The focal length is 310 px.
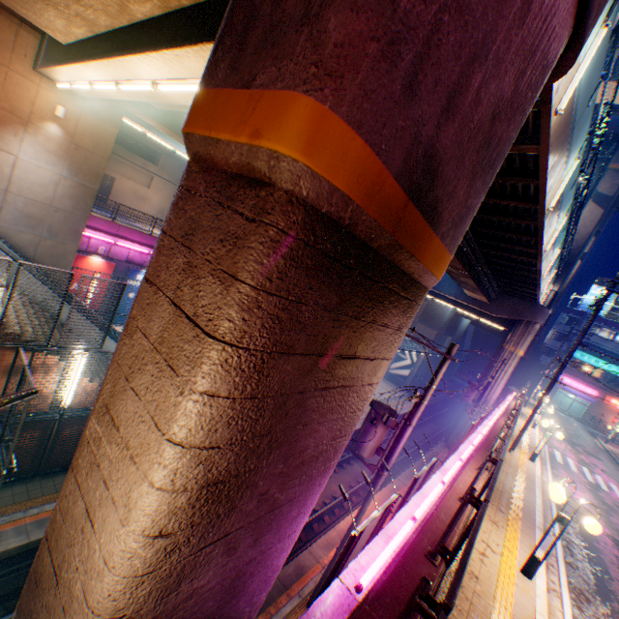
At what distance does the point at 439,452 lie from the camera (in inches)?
1088

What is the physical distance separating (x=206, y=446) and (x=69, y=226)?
17.6 m

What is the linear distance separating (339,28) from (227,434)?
262 cm

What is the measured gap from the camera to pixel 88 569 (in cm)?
246

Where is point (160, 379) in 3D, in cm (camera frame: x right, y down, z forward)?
(-110, 51, 227)

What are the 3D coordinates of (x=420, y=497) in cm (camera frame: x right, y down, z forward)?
(272, 463, 761)

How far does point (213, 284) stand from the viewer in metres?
2.07

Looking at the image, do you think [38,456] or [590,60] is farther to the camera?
[38,456]

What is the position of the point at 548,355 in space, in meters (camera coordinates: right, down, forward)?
(40.80, 7.83, 52.75)

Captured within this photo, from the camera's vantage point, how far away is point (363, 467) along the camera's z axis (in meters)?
22.1

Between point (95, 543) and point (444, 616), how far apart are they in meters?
2.80

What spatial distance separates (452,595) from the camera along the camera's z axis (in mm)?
2629

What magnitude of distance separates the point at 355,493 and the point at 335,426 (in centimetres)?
1838

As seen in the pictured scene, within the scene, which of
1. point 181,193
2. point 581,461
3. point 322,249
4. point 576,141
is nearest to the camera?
point 322,249

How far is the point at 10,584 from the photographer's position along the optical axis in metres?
8.51

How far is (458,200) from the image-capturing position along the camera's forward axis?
10.8 ft

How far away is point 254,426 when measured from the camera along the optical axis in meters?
2.49

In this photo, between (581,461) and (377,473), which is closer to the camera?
(377,473)

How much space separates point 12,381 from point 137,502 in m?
9.40

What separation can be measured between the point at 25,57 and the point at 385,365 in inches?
695

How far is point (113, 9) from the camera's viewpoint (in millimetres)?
5883

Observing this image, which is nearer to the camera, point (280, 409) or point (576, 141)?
point (280, 409)

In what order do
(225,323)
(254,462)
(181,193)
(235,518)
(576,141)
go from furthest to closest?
(576,141) → (235,518) → (254,462) → (181,193) → (225,323)
